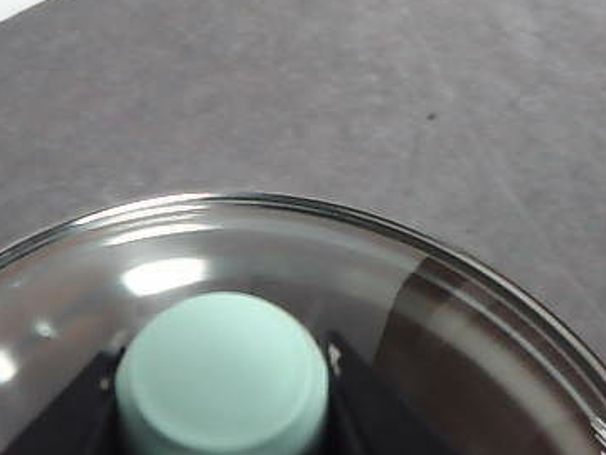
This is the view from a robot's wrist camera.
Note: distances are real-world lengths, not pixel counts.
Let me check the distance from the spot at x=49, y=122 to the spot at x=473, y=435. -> About 347 millimetres.
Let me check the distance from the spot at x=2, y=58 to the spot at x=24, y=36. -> About 29 millimetres.
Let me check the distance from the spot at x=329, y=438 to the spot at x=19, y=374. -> About 99 millimetres.
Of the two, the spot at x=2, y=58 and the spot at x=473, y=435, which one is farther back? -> The spot at x=2, y=58.
